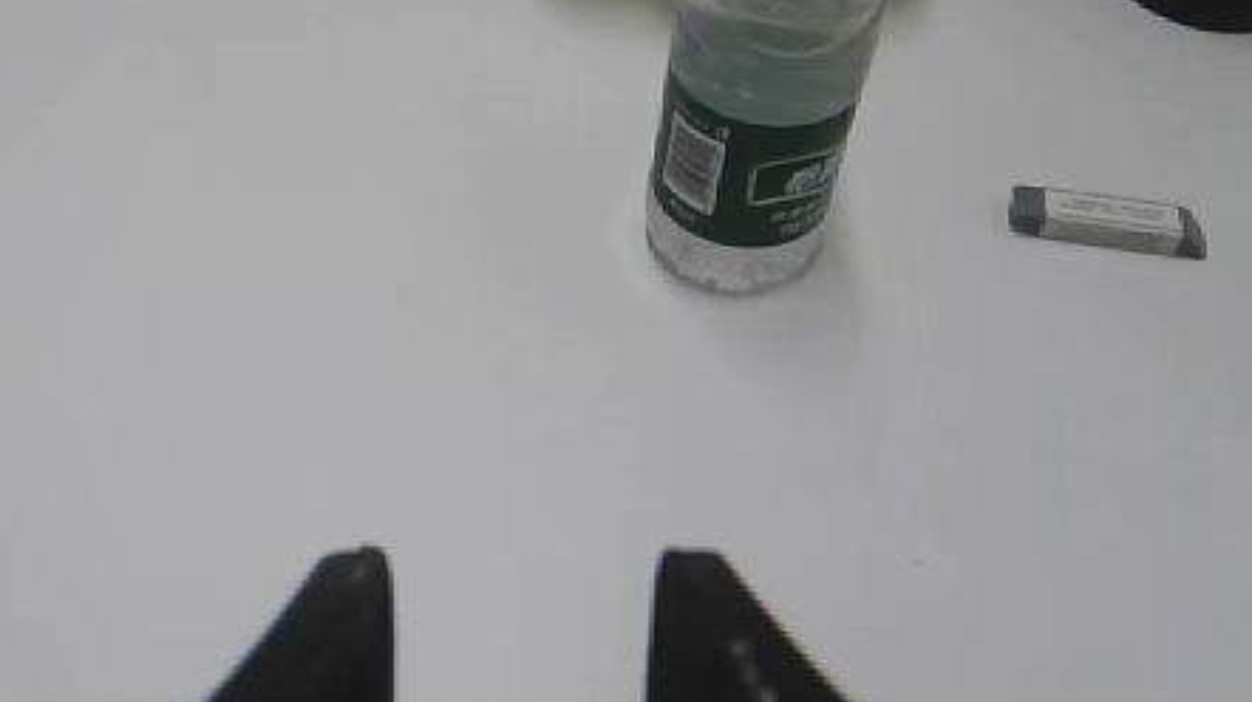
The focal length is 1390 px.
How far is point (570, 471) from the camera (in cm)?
41.1
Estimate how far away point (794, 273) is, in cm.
46.3
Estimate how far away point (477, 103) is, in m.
0.517
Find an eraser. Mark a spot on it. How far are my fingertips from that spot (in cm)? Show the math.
Where the fingertips would meet: pixel (518, 690), depth ≈ 12.0 cm
Eraser: pixel (1043, 213), depth ≈ 47.0 cm
Forward = object depth - fingertip depth = 47.0 - 12.0 = 35.0 cm
Right of the fingertips ≈ 18.4 cm
Down from the fingertips ≈ -5.7 cm
Straight-line distance = √(forward² + right² + down²) = √(35.0² + 18.4² + (-5.7)²) = 40.0 cm
